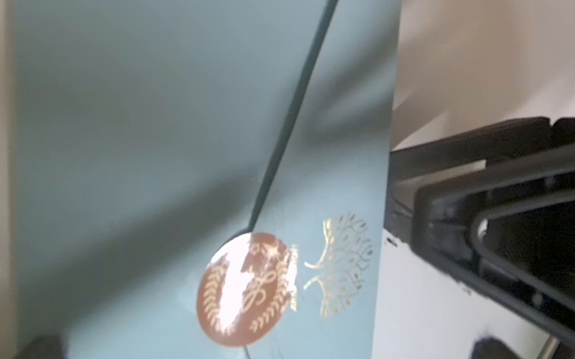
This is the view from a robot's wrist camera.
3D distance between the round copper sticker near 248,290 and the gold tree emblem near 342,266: 4.0cm
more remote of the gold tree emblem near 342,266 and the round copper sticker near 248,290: the gold tree emblem
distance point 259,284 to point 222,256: 1.7cm
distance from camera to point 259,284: 13.3cm
